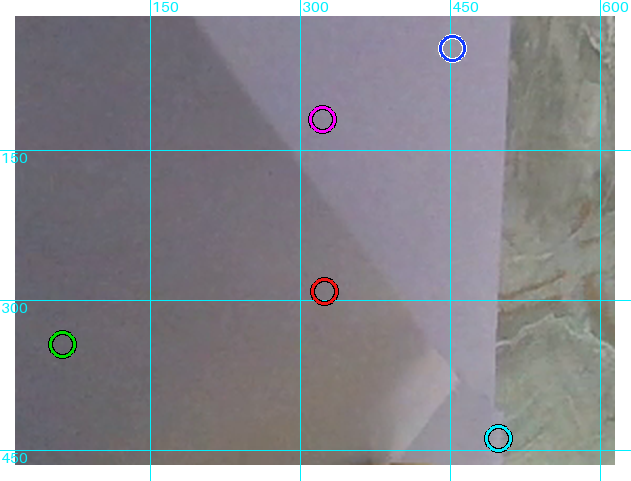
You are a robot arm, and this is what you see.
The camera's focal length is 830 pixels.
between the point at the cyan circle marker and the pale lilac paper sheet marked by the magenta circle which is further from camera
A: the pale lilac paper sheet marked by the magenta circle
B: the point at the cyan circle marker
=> B
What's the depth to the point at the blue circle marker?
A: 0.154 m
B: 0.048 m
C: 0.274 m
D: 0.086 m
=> D
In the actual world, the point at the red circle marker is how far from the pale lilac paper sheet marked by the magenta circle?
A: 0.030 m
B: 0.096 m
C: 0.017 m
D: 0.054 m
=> C
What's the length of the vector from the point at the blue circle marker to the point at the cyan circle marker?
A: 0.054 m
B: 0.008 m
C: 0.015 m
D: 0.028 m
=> A
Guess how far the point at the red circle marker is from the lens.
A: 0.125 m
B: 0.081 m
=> B
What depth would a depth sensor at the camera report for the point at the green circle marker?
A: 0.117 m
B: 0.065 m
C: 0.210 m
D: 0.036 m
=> B
